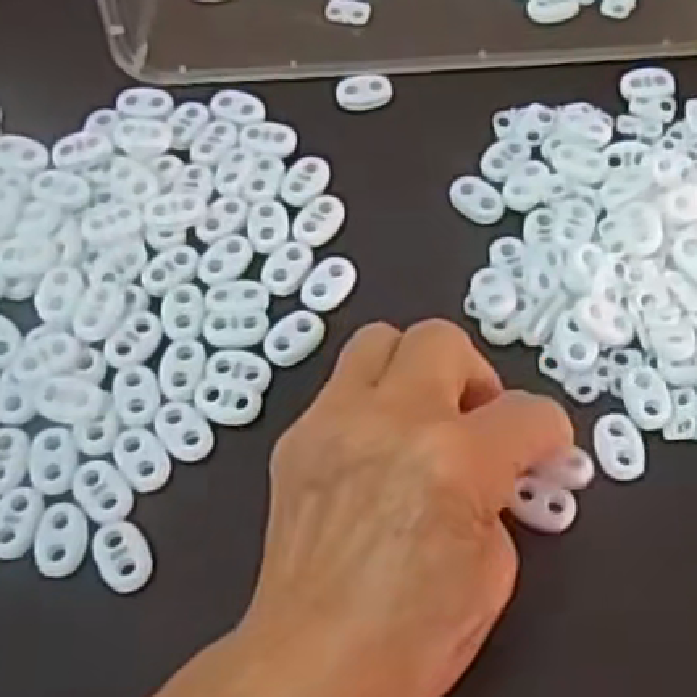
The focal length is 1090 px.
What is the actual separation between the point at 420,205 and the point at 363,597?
0.588 feet

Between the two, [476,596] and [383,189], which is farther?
[383,189]

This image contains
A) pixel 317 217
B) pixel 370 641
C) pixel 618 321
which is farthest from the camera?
pixel 317 217

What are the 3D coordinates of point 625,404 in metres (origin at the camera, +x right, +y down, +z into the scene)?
(0.093, 0.019, 0.363)

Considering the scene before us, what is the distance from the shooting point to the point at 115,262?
0.397m

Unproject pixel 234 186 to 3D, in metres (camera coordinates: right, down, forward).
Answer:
(-0.043, -0.062, 0.416)

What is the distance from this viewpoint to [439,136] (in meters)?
0.425

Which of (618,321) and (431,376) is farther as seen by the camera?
(618,321)

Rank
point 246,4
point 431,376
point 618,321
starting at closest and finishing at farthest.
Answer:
point 431,376 → point 618,321 → point 246,4

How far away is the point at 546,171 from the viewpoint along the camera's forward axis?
0.408 metres

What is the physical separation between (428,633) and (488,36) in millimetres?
267

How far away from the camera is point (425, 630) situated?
280 millimetres

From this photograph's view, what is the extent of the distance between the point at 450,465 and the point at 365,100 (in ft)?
0.674

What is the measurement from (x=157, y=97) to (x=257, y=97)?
0.131 feet

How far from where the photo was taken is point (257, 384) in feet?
1.236

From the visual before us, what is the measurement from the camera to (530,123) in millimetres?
424

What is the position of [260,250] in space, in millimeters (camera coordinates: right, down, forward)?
(-32, -36, 403)

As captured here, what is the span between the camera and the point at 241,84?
0.443m

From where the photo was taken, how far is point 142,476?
36.3 cm

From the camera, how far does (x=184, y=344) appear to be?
38.5 cm

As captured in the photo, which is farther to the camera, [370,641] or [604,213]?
[604,213]

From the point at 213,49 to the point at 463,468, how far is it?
0.814 feet

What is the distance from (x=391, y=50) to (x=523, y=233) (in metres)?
0.107
